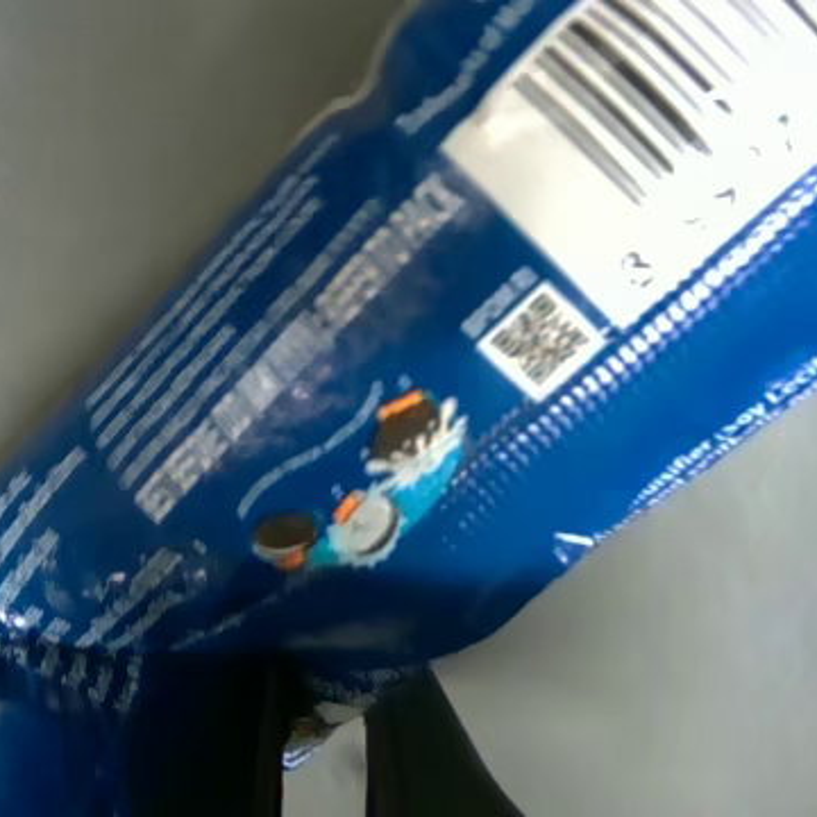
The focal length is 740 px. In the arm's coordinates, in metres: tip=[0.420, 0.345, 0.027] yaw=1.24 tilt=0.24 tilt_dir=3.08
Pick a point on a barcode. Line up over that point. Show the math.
Barcode: pixel (672, 103)
Where the gripper would land: (309, 671)
Offset right in the image ~ 0.030 m
Offset up in the image ~ 0.065 m
Image right, in the arm's axes = (cos(yaw), sin(yaw)) = (cos(1.24), sin(1.24)) = (0.325, 0.946)
Image up, in the arm's axes = (-sin(yaw), cos(yaw)) = (-0.946, 0.325)
Move = offset right * image right + offset up * image up = 0.030 * (0.325, 0.946) + 0.065 * (-0.946, 0.325) = (-0.052, 0.050) m
Goal = tip + move = (0.420, 0.345) + (-0.052, 0.050) = (0.368, 0.395) m
Length of the move = sqrt((-0.052)**2 + 0.050**2) = 0.072 m
Lined up to begin with (within 0.02 m)? 0.072 >= 0.02, so no
